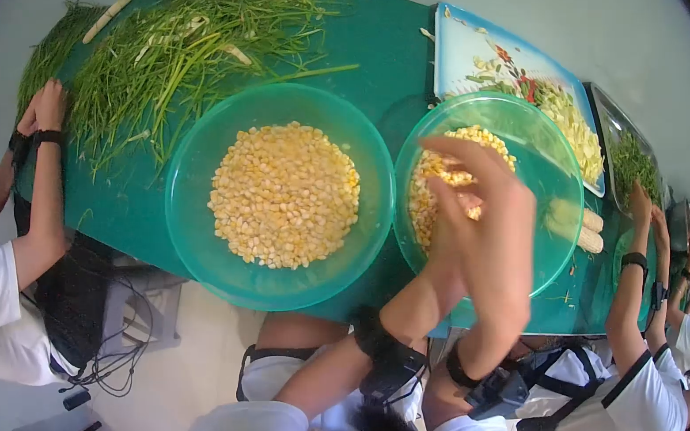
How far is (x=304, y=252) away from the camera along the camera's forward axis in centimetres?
30.2

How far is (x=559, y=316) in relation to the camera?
0.341m

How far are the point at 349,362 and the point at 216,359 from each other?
864 millimetres

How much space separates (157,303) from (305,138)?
42.57 inches

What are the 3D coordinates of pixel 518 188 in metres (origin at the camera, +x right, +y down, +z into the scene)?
(0.108, -0.017, 0.143)

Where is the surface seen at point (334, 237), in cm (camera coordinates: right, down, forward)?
(-1.1, 2.5, 30.7)

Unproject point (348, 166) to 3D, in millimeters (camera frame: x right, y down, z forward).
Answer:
(4, -56, 308)

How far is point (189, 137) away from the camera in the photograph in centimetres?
24.9

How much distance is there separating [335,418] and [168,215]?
348mm

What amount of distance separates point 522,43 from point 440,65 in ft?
1.016

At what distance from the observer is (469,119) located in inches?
14.09

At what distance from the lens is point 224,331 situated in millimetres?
914

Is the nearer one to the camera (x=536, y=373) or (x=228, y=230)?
(x=228, y=230)

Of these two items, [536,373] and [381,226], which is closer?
[381,226]

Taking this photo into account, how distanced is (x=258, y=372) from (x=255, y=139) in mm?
367

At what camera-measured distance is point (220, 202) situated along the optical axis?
299mm

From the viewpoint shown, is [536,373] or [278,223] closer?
[278,223]

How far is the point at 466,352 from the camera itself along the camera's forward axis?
19.3cm

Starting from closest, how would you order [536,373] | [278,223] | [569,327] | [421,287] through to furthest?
[421,287] → [278,223] → [569,327] → [536,373]

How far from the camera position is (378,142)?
0.891 feet

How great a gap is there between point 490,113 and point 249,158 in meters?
0.367

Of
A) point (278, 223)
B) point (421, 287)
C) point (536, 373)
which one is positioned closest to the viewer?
point (421, 287)

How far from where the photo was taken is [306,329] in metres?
0.407
